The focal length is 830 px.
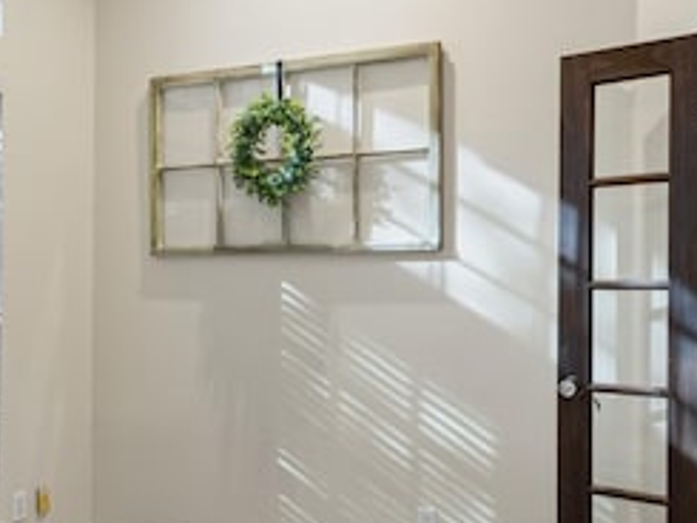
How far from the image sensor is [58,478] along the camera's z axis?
3.59 m

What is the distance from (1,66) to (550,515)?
9.17 feet

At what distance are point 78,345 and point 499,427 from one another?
75.4 inches

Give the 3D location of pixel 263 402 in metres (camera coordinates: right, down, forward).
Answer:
(-0.39, 0.62, 3.56)

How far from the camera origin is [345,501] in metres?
3.43

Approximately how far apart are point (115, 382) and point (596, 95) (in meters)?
2.40

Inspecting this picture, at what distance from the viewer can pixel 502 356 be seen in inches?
128

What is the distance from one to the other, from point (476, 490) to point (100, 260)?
1.98 meters

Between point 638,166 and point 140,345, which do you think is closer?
point 638,166

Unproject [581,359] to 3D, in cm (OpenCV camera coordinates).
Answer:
(80, 35, 299)

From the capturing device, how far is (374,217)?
3.41 m

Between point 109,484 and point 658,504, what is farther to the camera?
point 109,484

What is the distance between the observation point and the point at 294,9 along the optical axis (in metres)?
3.54

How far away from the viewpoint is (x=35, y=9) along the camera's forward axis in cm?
348

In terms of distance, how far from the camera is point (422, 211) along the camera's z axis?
132 inches

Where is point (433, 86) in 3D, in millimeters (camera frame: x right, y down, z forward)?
(315, -678, 3309)

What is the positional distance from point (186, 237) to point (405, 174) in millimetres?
1032

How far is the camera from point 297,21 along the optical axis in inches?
139

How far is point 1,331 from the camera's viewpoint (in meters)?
3.27

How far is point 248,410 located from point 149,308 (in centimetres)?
67
